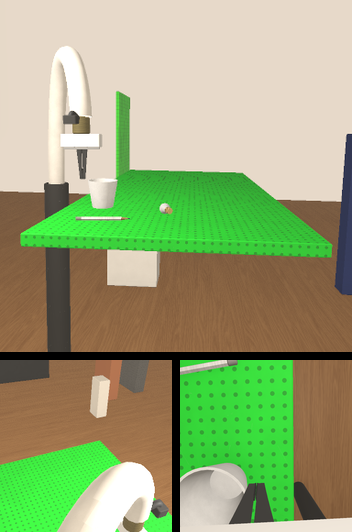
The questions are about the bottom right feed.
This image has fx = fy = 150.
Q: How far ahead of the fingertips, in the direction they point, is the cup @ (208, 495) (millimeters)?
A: 67
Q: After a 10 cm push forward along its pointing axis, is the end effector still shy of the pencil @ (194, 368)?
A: No
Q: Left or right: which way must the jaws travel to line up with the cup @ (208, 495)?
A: left
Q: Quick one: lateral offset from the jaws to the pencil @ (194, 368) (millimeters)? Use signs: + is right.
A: -90
